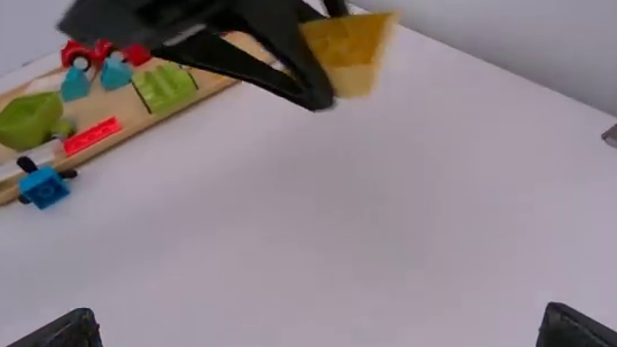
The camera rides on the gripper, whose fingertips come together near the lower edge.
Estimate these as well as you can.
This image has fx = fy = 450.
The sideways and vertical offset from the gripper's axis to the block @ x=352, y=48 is 13 mm to the right and 36 mm up.
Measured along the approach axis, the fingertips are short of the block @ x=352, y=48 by 117 mm.
